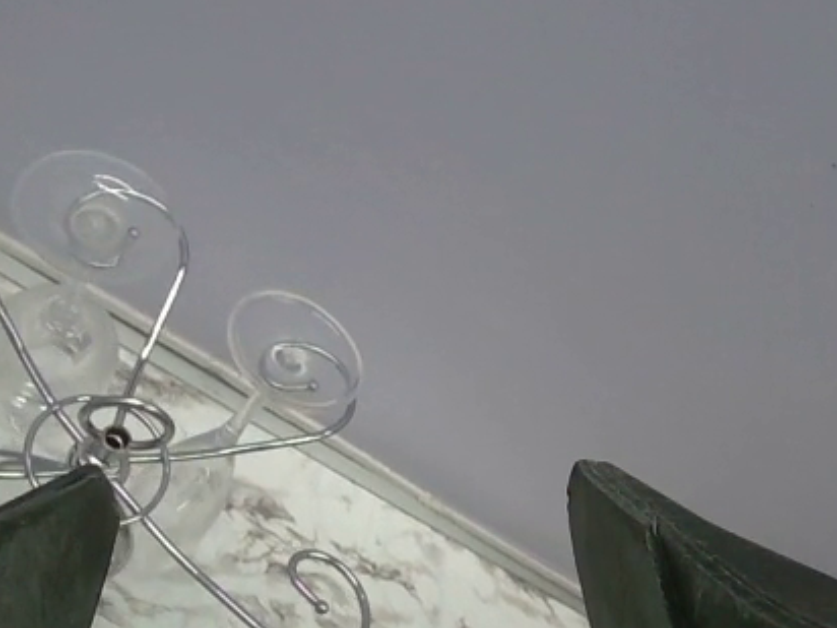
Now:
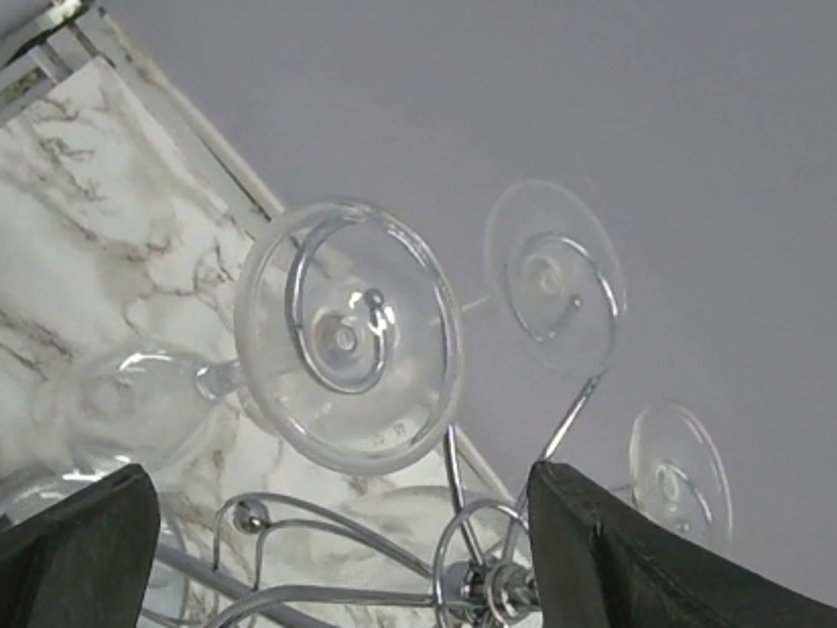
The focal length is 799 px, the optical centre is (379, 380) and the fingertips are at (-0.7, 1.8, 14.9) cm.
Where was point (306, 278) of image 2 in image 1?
out of view
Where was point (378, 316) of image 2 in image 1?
out of view
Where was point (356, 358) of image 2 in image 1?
out of view
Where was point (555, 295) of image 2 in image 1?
[112, 231]
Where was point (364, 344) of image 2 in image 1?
out of view
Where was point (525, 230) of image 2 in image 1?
[67, 193]
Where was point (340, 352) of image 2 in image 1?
out of view
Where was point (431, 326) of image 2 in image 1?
out of view
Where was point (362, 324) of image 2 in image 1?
out of view
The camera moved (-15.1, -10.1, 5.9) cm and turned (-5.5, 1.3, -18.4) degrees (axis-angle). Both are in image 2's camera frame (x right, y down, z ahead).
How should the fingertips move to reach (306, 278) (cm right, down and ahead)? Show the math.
Same point in image 1: out of view, so can't triangulate
Depth by eye ~ 19.6 cm
Right of the camera = (x - centre x) * depth / focal length = (306 - 379) * 19.6 / 799 = -1.8 cm
Down from the camera = (y - centre y) * depth / focal length = (278 - 380) * 19.6 / 799 = -2.5 cm
Offset = (right, down, depth) - fingertips = (-1.8, -2.5, 19.6) - (-0.7, 1.8, 14.9) = (-1.1, -4.3, 4.7) cm
Between the fingers? no
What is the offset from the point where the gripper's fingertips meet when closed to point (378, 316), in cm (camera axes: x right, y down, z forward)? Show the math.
Same point in image 1: out of view, so can't triangulate
Depth by eye ~ 20.7 cm
Right of the camera = (x - centre x) * depth / focal length = (378 - 379) * 20.7 / 799 = 0.0 cm
Down from the camera = (y - centre y) * depth / focal length = (316 - 380) * 20.7 / 799 = -1.7 cm
Offset = (right, down, depth) - fingertips = (0.0, -1.7, 20.7) - (-0.7, 1.8, 14.9) = (0.7, -3.5, 5.8) cm
Between the fingers? no
